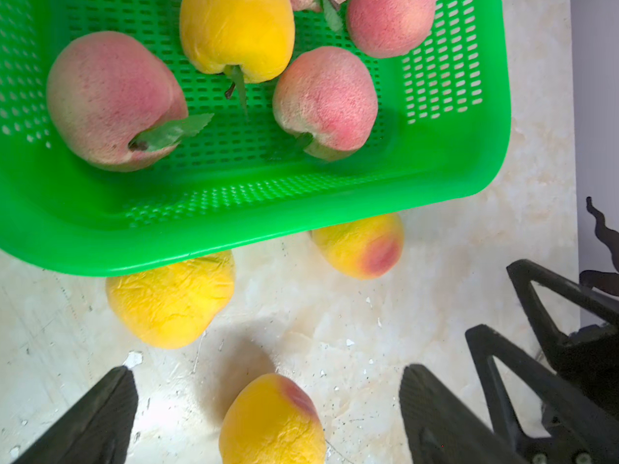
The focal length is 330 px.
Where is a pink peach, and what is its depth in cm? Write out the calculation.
Location: (115, 92)
Edges: (60, 133), (168, 69)
Size in the image = √((168 - 60)² + (133 - 69)²) = 126 px
Physical size ≈ 6.5 cm
Distance from the camera = focal length × physical size / size in the image = 330 × 6.5 / 126 = 17.0 cm
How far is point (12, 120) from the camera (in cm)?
15.2
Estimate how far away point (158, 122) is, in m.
0.18
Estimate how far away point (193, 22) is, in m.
0.20
